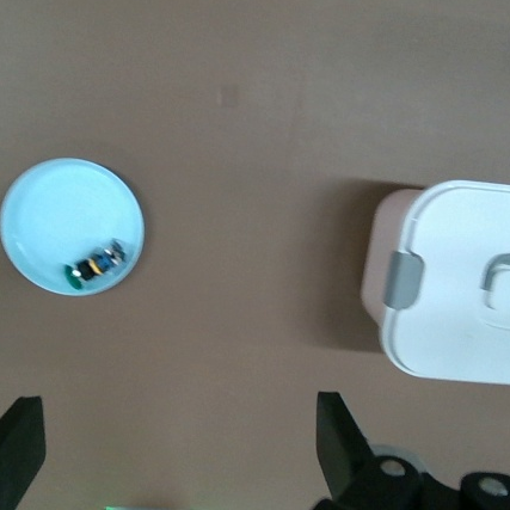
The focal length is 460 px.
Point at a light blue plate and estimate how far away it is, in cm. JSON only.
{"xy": [67, 206], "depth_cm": 62.3}
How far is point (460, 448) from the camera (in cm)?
74.0
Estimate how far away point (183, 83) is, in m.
0.61
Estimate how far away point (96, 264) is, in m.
0.61
